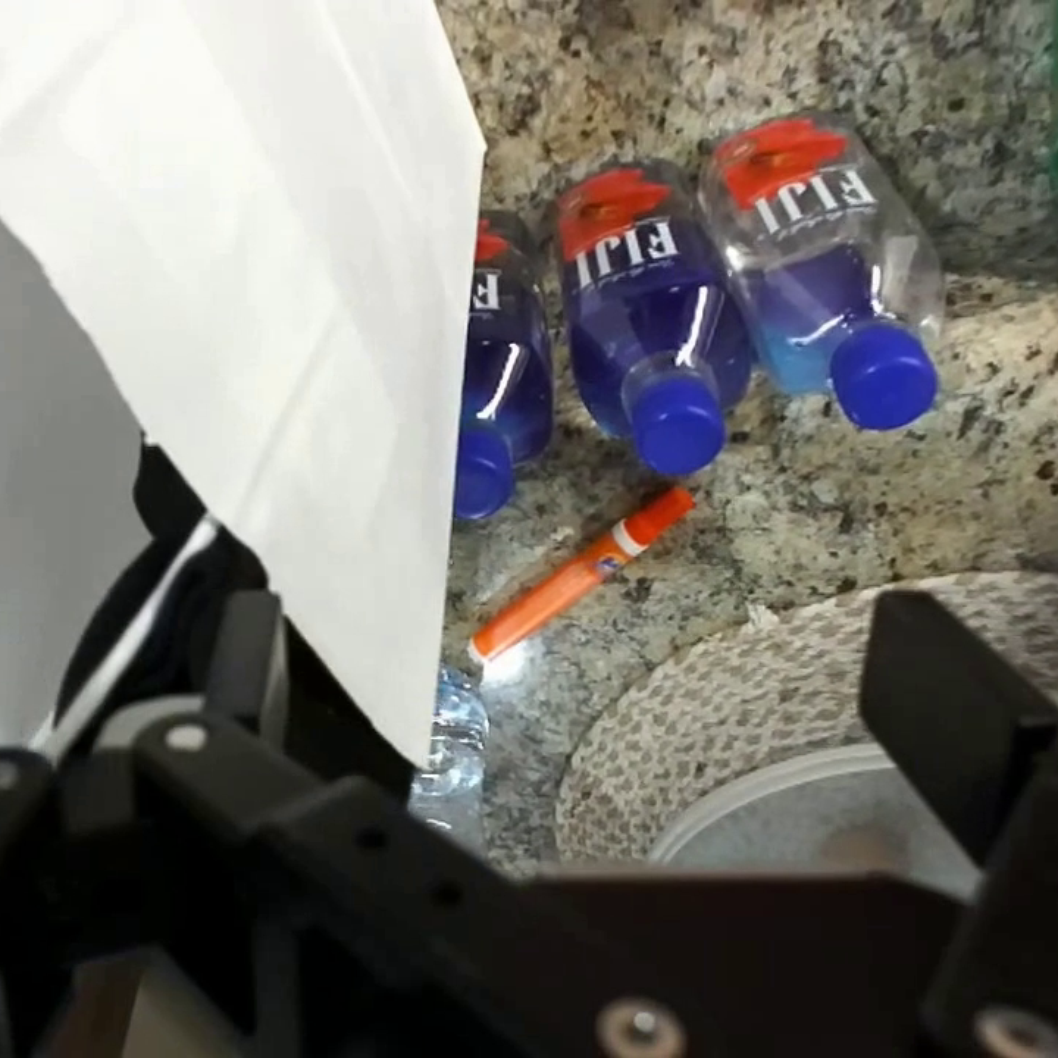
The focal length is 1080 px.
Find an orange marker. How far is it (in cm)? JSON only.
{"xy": [626, 541], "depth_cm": 46.1}
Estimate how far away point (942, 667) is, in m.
0.139
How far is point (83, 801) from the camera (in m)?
0.112
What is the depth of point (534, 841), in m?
0.634
